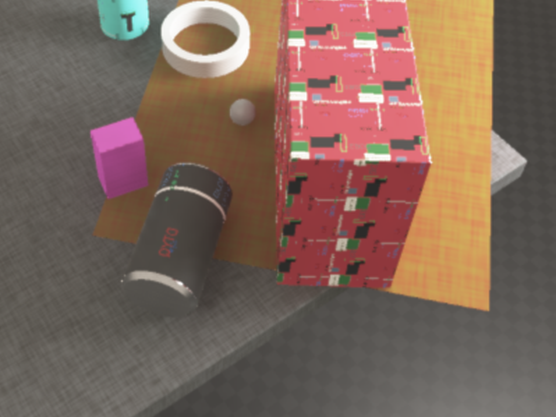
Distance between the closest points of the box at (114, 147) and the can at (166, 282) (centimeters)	2.3 cm
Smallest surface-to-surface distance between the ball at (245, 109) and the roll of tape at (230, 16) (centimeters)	5.3 cm
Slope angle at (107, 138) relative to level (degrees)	0°
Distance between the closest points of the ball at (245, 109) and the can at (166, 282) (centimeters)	9.7 cm
